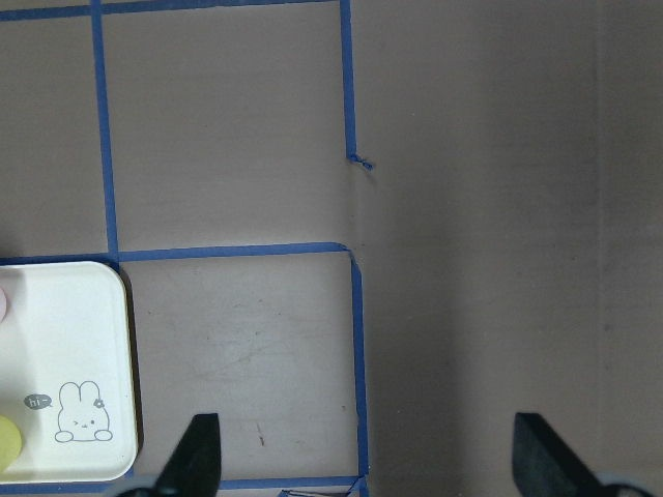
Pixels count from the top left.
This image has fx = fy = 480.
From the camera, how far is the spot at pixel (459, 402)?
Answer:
~0.483 metres.
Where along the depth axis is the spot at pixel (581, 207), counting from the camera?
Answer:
~0.468 metres.
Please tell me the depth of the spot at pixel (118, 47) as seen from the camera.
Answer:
~0.466 metres.
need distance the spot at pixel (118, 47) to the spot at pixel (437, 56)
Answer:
~0.309 metres.
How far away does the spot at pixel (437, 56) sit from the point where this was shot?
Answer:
~0.461 metres.
